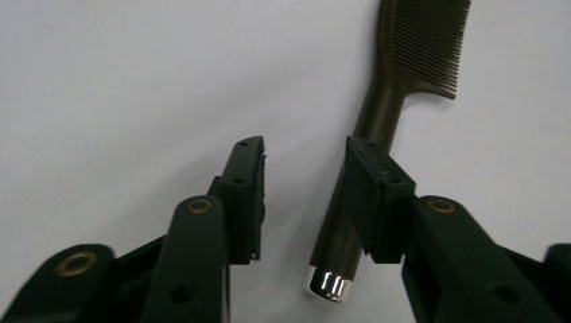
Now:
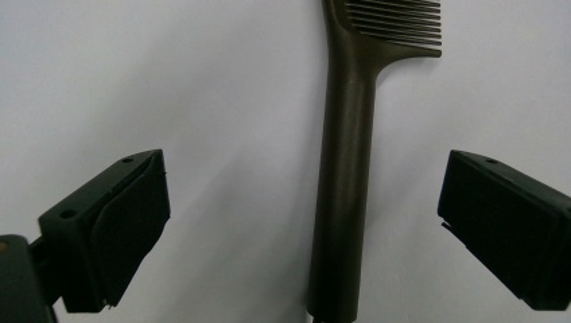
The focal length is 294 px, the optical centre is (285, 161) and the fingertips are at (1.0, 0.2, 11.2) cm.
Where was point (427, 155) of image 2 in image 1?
[432, 171]
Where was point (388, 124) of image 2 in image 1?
[406, 139]
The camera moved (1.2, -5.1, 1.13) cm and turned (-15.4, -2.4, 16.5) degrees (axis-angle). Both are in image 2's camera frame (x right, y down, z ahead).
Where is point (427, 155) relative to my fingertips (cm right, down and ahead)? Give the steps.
Match in image 1: (432, 171)
Lens distortion: small
Corrected for the turn = (432, 171) rotated by (15.4, 2.4, -16.5) degrees = (440, 43)
Shift in y = 43 − 155 = -112 px
Pixels from centre = 43 − 161 = -118 px
Depth = (focal length × move down − pixels from centre × move ahead) ÷ shift = (294 × (-5.1) − (-118) × 1.13) ÷ (-112) = (-1499.4 − (-133.34)) ÷ (-112) = -1366.06 ÷ (-112) = 12.2 cm
Right of the camera = (x − centre x) × depth ÷ focal length = (427 − 285) × 12.2 ÷ 294 = 5.9 cm
Down from the camera = (y − centre y) × depth ÷ focal length = (155 − 161) × 12.2 ÷ 294 = -0.2 cm
From the fingertips = (right, down, depth) − fingertips = (5.9, -0.2, 12.2) − (1.0, 0.2, 11.2) = (4.9, -0.4, 1.0) cm
Between the fingers? maybe
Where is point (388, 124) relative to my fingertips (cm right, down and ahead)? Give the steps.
Match in image 1: (406, 139)
Lens distortion: small
Corrected for the turn = (406, 139) rotated by (15.4, 2.4, -16.5) degrees = (406, 16)
Shift in y = 16 − 124 = -108 px
Pixels from centre = 16 − 161 = -145 px
Depth = (focal length × move down − pixels from centre × move ahead) ÷ shift = (294 × (-5.1) − (-145) × 1.13) ÷ (-108) = (-1499.4 − (-163.85)) ÷ (-108) = -1335.55 ÷ (-108) = 12.4 cm
Right of the camera = (x − centre x) × depth ÷ focal length = (388 − 285) × 12.4 ÷ 294 = 4.3 cm
Down from the camera = (y − centre y) × depth ÷ focal length = (124 − 161) × 12.4 ÷ 294 = -1.6 cm
From the fingertips = (right, down, depth) − fingertips = (4.3, -1.6, 12.4) − (1.0, 0.2, 11.2) = (3.3, -1.8, 1.2) cm
Between the fingers? no
